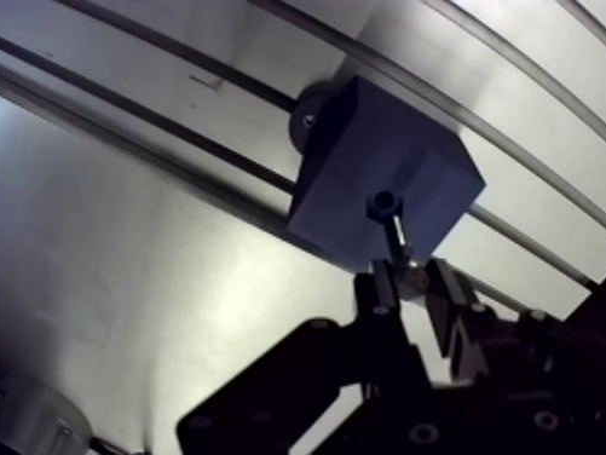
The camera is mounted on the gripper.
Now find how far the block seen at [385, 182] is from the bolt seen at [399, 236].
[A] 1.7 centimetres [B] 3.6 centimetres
B
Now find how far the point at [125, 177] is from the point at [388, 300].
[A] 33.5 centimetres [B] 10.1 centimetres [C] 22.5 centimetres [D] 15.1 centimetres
C
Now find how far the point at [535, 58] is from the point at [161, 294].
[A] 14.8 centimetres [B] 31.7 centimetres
B
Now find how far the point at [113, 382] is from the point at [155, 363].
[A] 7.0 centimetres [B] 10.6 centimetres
A
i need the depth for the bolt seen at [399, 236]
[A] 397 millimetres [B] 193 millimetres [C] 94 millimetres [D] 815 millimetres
B
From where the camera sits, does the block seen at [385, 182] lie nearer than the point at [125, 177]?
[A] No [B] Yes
B
